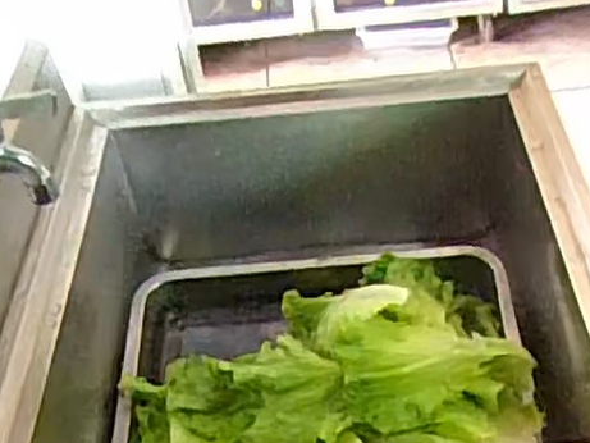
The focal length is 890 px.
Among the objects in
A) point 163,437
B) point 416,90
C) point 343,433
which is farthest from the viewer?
point 416,90

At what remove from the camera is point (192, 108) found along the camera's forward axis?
0.962m

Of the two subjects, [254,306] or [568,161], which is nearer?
[568,161]

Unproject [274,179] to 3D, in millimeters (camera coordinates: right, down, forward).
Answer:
(-21, -46, 1017)

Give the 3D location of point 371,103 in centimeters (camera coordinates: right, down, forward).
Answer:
(8.5, -12.7, 97.0)

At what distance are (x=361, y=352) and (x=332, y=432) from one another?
2.89 inches

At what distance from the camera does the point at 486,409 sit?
0.787 m

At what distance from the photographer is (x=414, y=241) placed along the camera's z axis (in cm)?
108.8

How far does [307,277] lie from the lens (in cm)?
97.1

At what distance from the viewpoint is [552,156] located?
849 millimetres

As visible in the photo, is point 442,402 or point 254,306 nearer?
point 442,402

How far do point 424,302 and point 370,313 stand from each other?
6.0cm

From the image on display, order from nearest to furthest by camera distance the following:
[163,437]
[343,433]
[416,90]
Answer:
[343,433], [163,437], [416,90]

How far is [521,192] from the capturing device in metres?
1.047

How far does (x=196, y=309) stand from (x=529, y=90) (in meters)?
0.429

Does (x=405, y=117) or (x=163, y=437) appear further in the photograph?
(x=405, y=117)

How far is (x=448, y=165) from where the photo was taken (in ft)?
3.324

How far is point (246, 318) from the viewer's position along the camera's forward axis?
986 mm

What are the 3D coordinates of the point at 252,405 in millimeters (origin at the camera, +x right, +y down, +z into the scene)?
(-36, 164, 789)

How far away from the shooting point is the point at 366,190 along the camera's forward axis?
1030 mm

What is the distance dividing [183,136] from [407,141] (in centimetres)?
24.4

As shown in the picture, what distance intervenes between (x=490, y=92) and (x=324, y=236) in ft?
0.850

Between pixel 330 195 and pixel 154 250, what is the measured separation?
0.212 metres
